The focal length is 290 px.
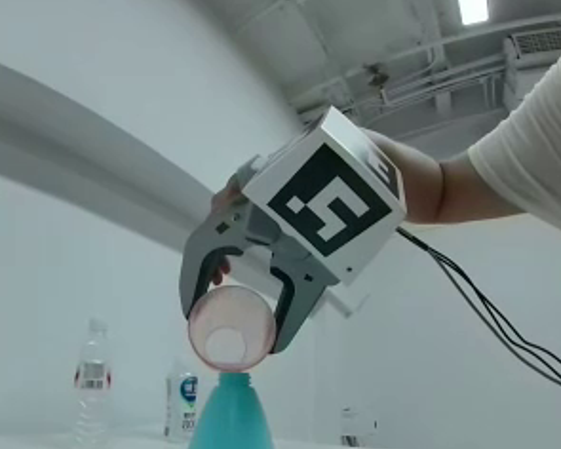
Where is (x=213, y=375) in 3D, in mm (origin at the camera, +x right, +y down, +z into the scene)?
(-209, 530, 911)

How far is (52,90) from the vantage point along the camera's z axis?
51.6 cm

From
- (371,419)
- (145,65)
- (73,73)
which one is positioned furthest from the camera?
(371,419)

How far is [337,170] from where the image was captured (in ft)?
0.557

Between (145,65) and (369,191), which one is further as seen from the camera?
(145,65)

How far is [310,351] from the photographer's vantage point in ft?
6.216

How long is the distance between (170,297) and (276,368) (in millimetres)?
811

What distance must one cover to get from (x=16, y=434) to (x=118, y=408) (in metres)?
0.290

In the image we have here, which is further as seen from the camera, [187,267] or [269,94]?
[269,94]

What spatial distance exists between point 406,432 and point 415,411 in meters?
0.177

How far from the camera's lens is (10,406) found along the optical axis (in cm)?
29.8

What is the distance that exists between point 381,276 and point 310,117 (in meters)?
1.521

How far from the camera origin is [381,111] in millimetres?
2914

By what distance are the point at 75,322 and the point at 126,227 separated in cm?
33.6

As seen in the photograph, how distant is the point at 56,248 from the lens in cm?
53.8

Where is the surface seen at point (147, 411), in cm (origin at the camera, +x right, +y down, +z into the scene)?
(-33.2, 49.8, 59.9)

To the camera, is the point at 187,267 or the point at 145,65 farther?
the point at 145,65

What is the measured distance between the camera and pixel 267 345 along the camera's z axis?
0.778ft

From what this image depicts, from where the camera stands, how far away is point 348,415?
2077 mm

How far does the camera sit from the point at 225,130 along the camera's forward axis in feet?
4.076

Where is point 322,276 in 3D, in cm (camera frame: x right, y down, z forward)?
(3.4, 4.0, 23.7)

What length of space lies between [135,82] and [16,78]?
14.88 inches

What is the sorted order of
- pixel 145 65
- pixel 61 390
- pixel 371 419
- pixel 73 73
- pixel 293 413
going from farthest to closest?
pixel 371 419
pixel 293 413
pixel 145 65
pixel 73 73
pixel 61 390
